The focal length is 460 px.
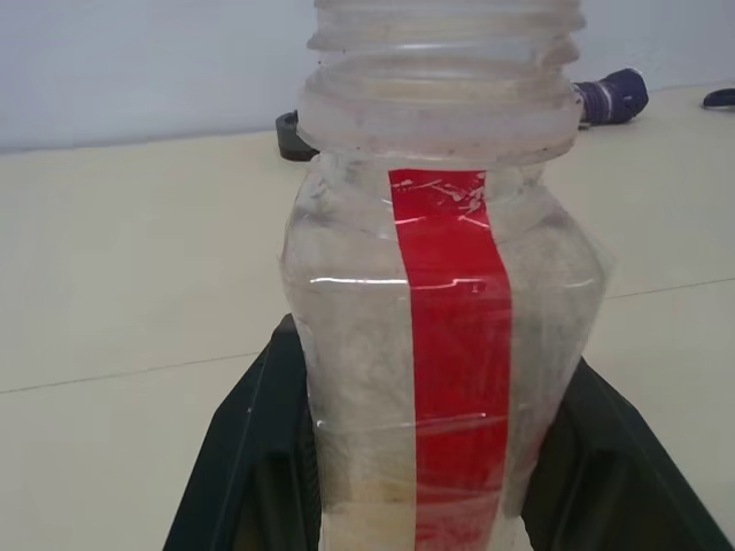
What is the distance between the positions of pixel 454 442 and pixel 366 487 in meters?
0.015

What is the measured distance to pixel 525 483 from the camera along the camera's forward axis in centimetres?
6.8

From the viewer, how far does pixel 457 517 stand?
67mm

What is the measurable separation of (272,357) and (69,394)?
227 millimetres

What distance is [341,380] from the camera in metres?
0.064

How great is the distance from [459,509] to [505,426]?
1.5cm

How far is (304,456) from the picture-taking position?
0.062m

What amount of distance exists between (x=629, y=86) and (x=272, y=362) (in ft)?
1.874

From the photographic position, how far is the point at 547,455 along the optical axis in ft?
0.215

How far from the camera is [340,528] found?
0.072 m

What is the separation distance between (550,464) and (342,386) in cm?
3.2

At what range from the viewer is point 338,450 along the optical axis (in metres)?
0.066

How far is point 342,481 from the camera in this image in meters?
0.068

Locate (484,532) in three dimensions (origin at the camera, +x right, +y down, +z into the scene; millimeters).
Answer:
(18, 39, 69)

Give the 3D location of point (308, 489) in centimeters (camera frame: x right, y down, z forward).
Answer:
(-0.8, 3.0, 6.4)

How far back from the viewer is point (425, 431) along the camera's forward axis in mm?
62

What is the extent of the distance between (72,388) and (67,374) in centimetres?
1.3

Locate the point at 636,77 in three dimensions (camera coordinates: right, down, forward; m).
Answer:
(0.301, -0.224, 0.500)
